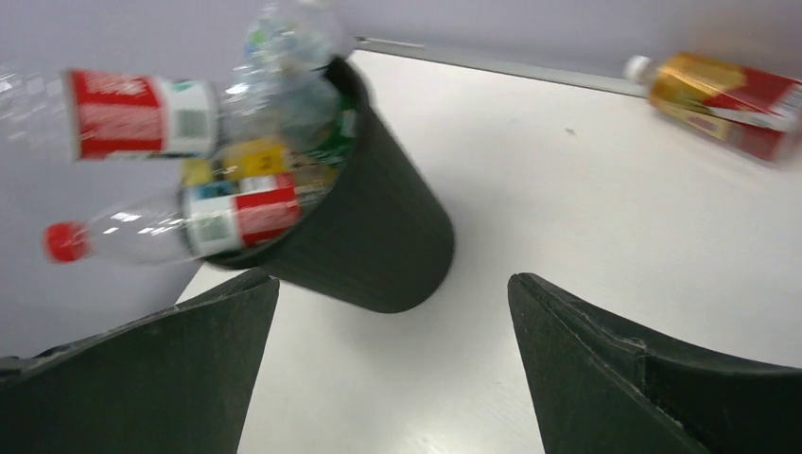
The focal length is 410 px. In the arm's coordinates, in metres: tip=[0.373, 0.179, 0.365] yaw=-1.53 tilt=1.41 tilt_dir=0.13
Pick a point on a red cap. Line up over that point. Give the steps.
Red cap: pixel (65, 234)
Where the gripper would land: (557, 392)
Error right in the picture ~ -0.284 m
Error up in the picture ~ 0.086 m
Picture right, in the arm's axes = (cos(yaw), sin(yaw)) = (cos(-1.53), sin(-1.53)) = (0.041, -0.999)
Picture up, in the arm's axes = (-sin(yaw), cos(yaw)) = (0.999, 0.041)
Move = error right * picture right + error up * picture up = -0.284 * (0.041, -0.999) + 0.086 * (0.999, 0.041) = (0.074, 0.287) m
New position = tip + move = (0.373, 0.179) + (0.074, 0.287) = (0.447, 0.466) m
Distance to move = sqrt(0.074**2 + 0.287**2) = 0.296 m
Already lined up (within 0.02 m)? 0.296 >= 0.02, so no
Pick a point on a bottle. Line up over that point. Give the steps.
Bottle: pixel (736, 101)
Where the gripper would land: (557, 392)
Error right in the picture ~ 0.222 m
Error up in the picture ~ 0.243 m
Picture right, in the arm's axes = (cos(yaw), sin(yaw)) = (cos(-1.53), sin(-1.53)) = (0.041, -0.999)
Picture up, in the arm's axes = (-sin(yaw), cos(yaw)) = (0.999, 0.041)
Move = error right * picture right + error up * picture up = 0.222 * (0.041, -0.999) + 0.243 * (0.999, 0.041) = (0.252, -0.212) m
New position = tip + move = (0.373, 0.179) + (0.252, -0.212) = (0.625, -0.033) m
Distance to move = sqrt(0.252**2 + (-0.212)**2) = 0.329 m
Already lined up (within 0.02 m)? 0.329 >= 0.02, so no
